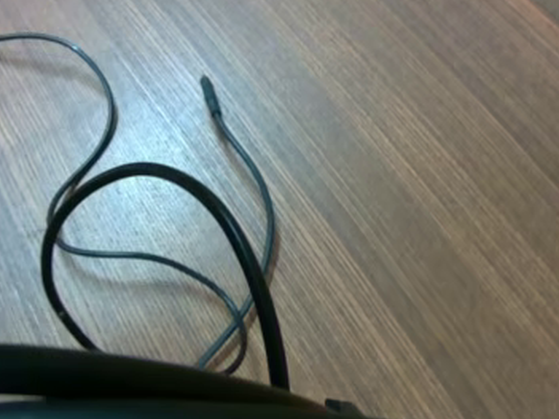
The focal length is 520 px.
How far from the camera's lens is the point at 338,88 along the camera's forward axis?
1.126 ft

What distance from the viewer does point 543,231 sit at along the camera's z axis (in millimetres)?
300

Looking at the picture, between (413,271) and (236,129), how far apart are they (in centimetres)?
13.7

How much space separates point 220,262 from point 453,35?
0.23 metres

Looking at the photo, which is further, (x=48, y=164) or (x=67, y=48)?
(x=67, y=48)

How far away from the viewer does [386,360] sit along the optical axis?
0.26 m

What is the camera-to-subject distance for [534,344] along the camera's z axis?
269 millimetres

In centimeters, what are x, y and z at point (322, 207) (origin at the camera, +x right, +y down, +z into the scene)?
(2.5, 0.0, 30.3)

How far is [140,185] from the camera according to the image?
1.005ft

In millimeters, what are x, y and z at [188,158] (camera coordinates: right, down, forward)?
(-55, -31, 315)

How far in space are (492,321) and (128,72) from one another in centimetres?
27.1

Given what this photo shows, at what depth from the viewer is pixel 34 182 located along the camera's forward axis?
12.02 inches

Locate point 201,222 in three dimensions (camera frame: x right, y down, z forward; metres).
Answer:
(-0.045, 0.008, 0.296)

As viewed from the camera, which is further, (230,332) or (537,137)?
(537,137)

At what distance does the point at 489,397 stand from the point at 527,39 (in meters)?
0.25

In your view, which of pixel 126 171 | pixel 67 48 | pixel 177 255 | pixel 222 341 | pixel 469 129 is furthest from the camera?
pixel 67 48

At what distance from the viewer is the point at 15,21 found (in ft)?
1.19

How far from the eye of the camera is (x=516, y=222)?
30.2cm

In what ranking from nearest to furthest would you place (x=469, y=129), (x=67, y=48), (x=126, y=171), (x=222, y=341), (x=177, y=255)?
(x=222, y=341)
(x=177, y=255)
(x=126, y=171)
(x=469, y=129)
(x=67, y=48)

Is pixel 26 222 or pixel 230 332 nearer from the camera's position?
pixel 230 332

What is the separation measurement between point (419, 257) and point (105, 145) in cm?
19.9

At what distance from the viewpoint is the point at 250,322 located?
270 millimetres

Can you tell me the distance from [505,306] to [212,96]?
8.47 inches
